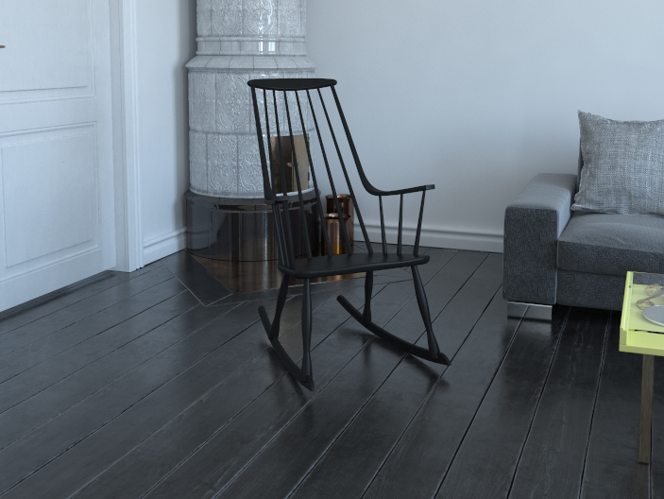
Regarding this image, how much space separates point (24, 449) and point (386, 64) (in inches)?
117

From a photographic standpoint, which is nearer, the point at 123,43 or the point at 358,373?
the point at 358,373

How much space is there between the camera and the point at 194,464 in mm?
2374

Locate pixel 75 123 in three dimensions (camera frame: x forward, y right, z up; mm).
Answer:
(3895, -1195, 589)

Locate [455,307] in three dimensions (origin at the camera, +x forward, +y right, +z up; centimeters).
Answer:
(370, 55, -25)

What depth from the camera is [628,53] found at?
4.18 metres

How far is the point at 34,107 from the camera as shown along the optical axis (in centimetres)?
364

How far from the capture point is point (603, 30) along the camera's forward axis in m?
4.20

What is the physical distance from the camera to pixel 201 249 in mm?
4587

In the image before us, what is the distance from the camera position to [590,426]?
8.47 feet

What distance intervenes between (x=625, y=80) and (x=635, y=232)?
1193 mm

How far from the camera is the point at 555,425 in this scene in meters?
2.57

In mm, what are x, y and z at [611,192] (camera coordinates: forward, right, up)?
(3689, 1259, 254)

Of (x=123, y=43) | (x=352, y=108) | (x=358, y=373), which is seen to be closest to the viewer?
(x=358, y=373)

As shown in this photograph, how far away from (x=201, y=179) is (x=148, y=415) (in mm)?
2055

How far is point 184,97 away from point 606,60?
7.60 feet

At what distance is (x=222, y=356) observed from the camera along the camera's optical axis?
315 cm

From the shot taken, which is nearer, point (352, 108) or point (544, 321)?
point (544, 321)

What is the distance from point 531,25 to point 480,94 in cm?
46

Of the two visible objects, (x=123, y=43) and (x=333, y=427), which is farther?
(x=123, y=43)

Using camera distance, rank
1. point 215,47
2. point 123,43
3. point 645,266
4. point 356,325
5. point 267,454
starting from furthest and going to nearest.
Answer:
point 215,47 → point 123,43 → point 356,325 → point 645,266 → point 267,454

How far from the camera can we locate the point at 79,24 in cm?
384

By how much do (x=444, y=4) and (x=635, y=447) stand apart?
2815 mm
